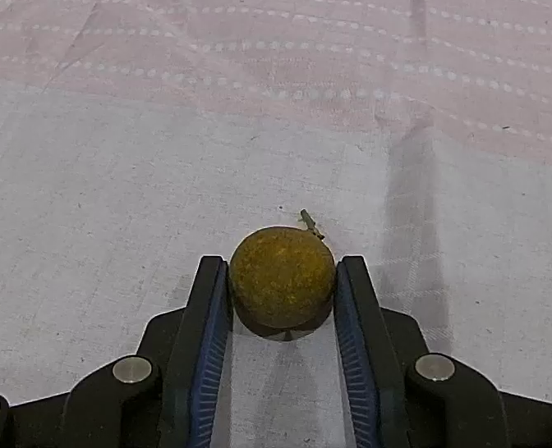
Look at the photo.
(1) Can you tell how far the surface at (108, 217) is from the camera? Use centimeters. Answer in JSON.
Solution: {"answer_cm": 14.6}
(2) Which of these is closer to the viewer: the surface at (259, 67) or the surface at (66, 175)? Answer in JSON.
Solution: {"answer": "surface at (66, 175)"}
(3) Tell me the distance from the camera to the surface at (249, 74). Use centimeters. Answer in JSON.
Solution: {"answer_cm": 17.7}
